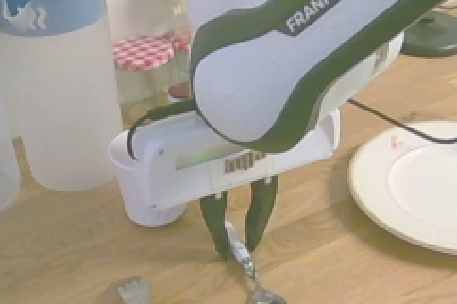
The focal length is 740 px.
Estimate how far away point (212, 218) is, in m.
0.711
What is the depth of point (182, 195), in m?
0.667
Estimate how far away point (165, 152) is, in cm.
63.0
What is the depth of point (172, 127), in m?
0.633
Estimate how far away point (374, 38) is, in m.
0.418
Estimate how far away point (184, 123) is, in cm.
63.8
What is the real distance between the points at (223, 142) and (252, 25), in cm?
21.4
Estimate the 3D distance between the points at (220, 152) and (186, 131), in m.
0.044
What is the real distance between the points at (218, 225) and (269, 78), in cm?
28.6
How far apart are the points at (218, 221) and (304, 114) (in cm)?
27.0
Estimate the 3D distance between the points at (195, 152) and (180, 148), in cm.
1.8
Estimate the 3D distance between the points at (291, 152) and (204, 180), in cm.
8.9
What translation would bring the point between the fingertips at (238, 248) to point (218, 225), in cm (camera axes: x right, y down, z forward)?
-1.8, -2.6, -4.9
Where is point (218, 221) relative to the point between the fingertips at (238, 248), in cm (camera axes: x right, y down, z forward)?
-1.8, -2.9, -5.2
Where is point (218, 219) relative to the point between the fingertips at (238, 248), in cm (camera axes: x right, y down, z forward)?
-1.8, -3.1, -5.3
